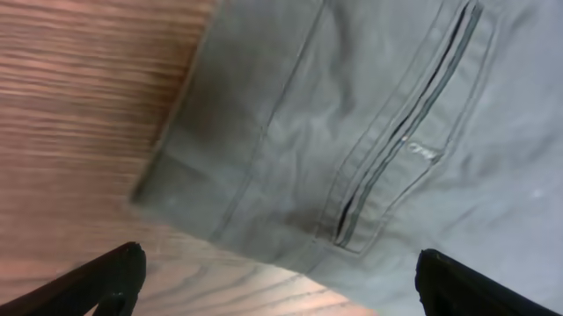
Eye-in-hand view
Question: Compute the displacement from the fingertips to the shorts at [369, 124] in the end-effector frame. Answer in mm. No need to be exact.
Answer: Right by 46 mm, then up by 23 mm, then forward by 70 mm.

